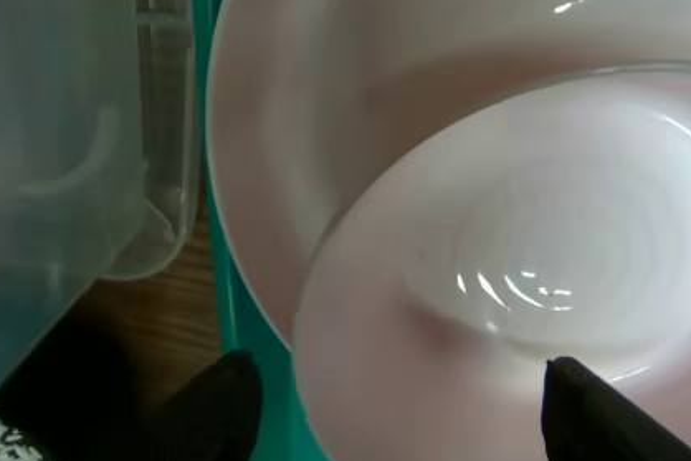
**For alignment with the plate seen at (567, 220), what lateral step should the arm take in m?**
Right by 0.043 meters

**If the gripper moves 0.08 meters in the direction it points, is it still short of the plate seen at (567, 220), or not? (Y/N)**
N

